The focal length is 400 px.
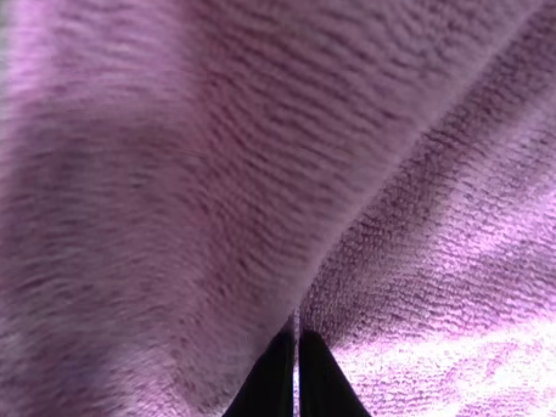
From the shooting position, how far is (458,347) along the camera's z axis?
0.358ft

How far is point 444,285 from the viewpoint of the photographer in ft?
0.324

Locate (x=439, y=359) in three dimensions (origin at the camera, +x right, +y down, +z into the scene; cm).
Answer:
(4.5, 4.2, 10.9)

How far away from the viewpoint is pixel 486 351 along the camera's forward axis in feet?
0.371

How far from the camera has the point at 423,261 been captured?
0.095 metres

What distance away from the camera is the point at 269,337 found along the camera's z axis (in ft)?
0.306

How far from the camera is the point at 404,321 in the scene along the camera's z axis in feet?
0.330

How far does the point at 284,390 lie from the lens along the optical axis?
2.61 inches

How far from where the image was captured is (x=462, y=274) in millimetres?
98

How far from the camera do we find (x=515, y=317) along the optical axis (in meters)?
0.110

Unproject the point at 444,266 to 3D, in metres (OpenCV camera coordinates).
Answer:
(0.041, 0.014, 0.096)

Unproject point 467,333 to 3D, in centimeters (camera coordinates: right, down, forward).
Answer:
(5.3, 3.5, 10.8)
